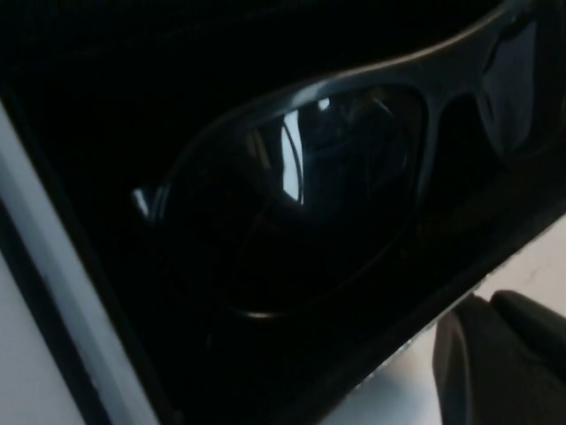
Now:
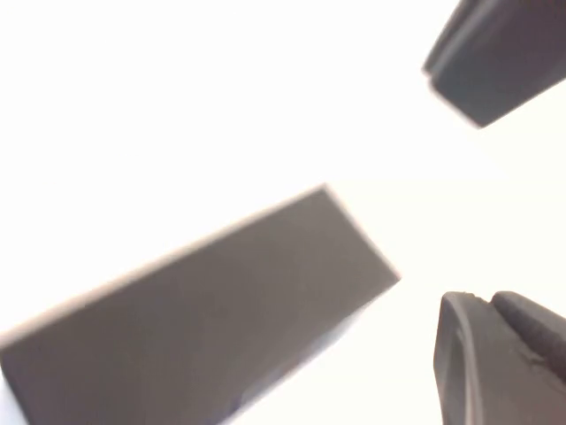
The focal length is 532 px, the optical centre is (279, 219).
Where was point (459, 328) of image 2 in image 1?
on the gripper
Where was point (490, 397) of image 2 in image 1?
on the gripper
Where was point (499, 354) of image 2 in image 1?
on the gripper
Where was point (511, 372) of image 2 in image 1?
on the gripper
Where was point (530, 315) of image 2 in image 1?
on the gripper
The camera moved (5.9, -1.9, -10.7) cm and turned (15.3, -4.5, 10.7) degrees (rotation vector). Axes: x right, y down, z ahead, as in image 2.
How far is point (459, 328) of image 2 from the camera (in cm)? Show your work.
Same point in image 1: it moves with the camera, so can't triangulate
Depth by eye ≈ 9.7 cm
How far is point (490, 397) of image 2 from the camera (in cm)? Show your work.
Same point in image 1: it moves with the camera, so can't triangulate
Depth by eye ≈ 7.3 cm
